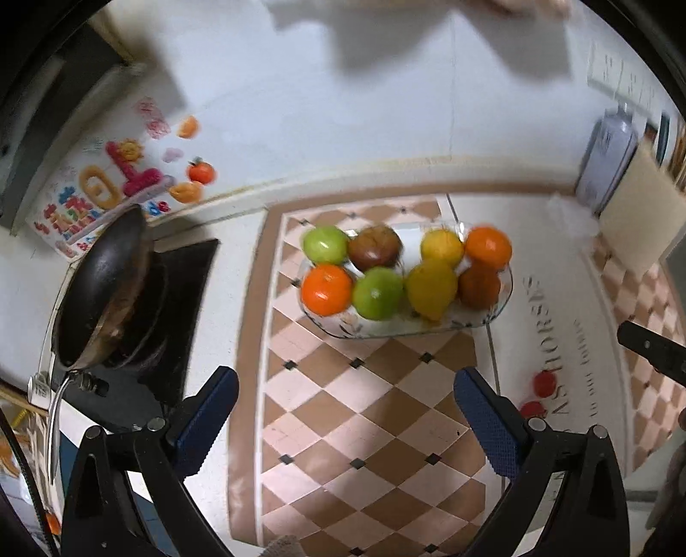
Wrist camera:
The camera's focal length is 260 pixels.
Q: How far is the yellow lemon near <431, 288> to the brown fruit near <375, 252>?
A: Approximately 7.9 cm.
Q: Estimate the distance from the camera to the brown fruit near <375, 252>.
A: Approximately 30.4 cm.
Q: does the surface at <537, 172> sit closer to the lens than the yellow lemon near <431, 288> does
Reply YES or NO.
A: NO.
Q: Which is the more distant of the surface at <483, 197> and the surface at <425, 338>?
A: The surface at <483, 197>.
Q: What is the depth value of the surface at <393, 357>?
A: Approximately 29.8 cm.
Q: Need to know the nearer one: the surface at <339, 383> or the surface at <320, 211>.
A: The surface at <339, 383>.
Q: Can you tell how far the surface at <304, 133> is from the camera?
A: Approximately 35.6 cm.
